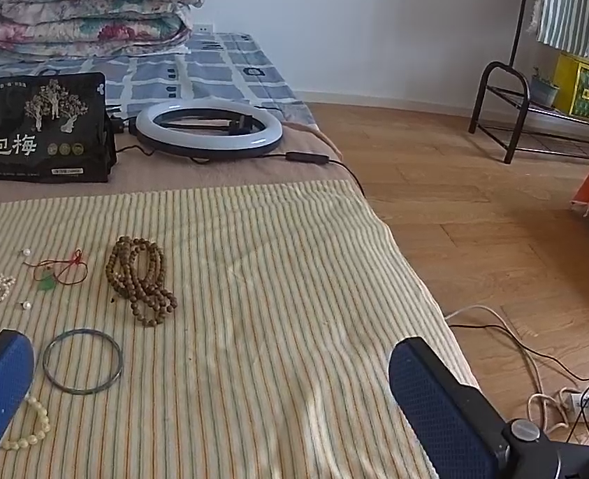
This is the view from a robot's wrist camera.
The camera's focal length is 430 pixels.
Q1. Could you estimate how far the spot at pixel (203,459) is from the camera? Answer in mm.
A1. It's about 279 mm away.

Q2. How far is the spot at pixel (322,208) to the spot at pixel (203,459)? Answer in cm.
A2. The distance is about 36.5 cm.

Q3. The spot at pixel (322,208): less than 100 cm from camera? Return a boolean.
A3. true

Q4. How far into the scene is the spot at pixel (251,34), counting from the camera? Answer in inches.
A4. 65.8 in, roughly.

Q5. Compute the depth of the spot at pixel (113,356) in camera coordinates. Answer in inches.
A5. Maybe 13.3 in.

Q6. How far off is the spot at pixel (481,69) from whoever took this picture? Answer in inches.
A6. Approximately 79.0 in.

